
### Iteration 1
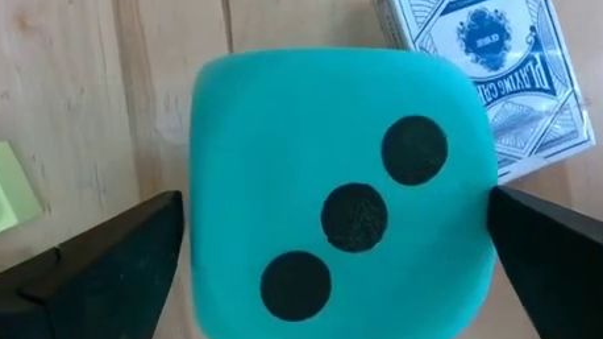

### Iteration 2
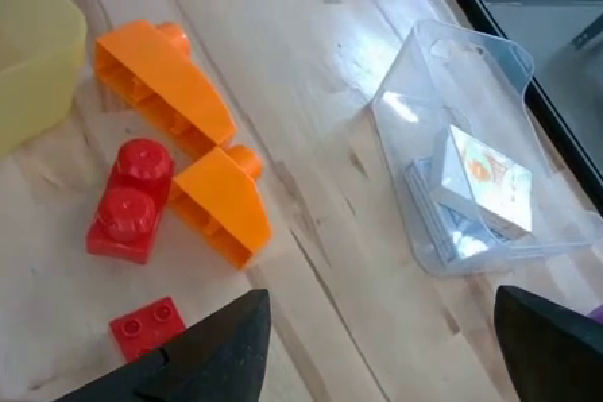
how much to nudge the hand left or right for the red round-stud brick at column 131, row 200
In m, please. Approximately 0.123 metres left.
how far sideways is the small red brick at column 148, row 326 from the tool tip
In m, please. It's 0.113 metres left.
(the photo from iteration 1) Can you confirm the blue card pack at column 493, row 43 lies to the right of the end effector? yes
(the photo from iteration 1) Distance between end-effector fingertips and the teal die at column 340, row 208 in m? Something like 0.006 metres.
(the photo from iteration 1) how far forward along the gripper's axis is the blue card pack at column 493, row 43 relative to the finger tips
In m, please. About 0.083 metres along the axis.
